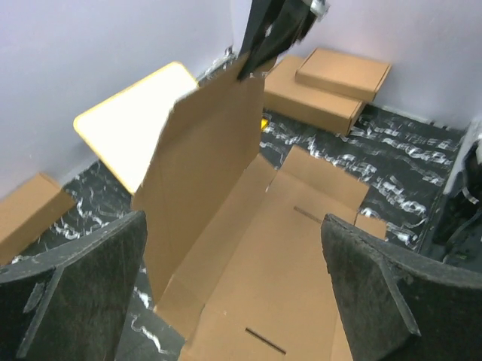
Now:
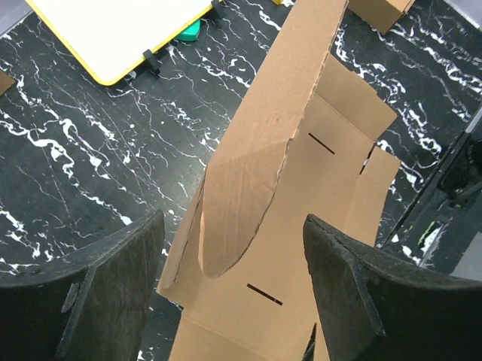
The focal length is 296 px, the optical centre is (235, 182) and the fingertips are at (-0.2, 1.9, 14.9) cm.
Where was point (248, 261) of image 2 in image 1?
[245, 305]
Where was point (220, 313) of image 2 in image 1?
[217, 354]
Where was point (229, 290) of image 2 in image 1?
[227, 334]
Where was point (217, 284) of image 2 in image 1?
[215, 325]
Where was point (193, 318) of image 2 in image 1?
[191, 356]
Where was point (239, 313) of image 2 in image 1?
[238, 358]
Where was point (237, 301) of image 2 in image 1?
[236, 346]
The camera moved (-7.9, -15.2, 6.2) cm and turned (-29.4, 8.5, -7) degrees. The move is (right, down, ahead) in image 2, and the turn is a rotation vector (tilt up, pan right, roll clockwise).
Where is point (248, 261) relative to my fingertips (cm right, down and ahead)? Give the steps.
Match in image 1: (245, 305)
Lens distortion: small
Corrected for the turn = (245, 305) rotated by (29.4, -8.5, 7) degrees = (196, 145)
Parallax in y = 145 - 261 = -116 px
Pixels from centre = 145 - 182 = -37 px
Depth = (focal length × move down - pixels from centre × move ahead) / parallax = (296 × (-15.2) - (-37) × 6.2) / (-116) = (-4499.2 - (-229.4)) / (-116) = -4269.8 / (-116) = 36.8 cm
Right of the camera = (x - centre x) × depth / focal length = (248 - 235) × 36.8 / 296 = 1.6 cm
Down from the camera = (y - centre y) × depth / focal length = (261 - 182) × 36.8 / 296 = 9.8 cm
From the fingertips = (right, down, depth) - fingertips = (1.6, 9.8, 36.8) - (-0.2, 1.9, 14.9) = (1.8, 7.9, 21.9) cm
Between the fingers? no
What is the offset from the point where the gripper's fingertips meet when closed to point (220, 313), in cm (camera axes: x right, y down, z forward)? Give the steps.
Match in image 1: (217, 354)
Lens distortion: small
Corrected for the turn = (217, 354) rotated by (29.4, -8.5, 7) degrees = (167, 182)
Parallax in y = 182 - 313 = -131 px
Pixels from centre = 182 - 182 = 0 px
Depth = (focal length × move down - pixels from centre × move ahead) / parallax = (296 × (-15.2) - 0 × 6.2) / (-131) = (-4499.2 - 0) / (-131) = -4499.2 / (-131) = 34.3 cm
Right of the camera = (x - centre x) × depth / focal length = (220 - 235) × 34.3 / 296 = -1.7 cm
Down from the camera = (y - centre y) × depth / focal length = (313 - 182) × 34.3 / 296 = 15.2 cm
From the fingertips = (right, down, depth) - fingertips = (-1.7, 15.2, 34.3) - (-0.2, 1.9, 14.9) = (-1.5, 13.3, 19.4) cm
Between the fingers? no
